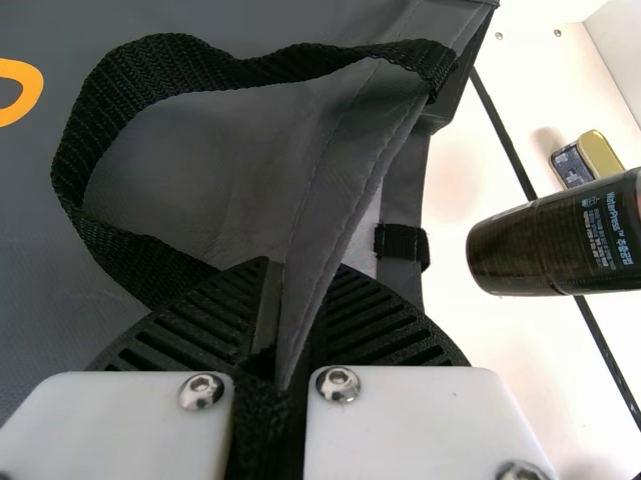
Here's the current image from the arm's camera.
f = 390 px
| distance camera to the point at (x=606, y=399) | 41.3 centimetres |
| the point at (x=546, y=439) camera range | 37.9 centimetres |
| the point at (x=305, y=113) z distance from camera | 22.6 centimetres |
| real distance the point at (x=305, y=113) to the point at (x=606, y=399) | 44.1 centimetres |
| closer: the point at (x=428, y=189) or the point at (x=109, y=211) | the point at (x=109, y=211) |
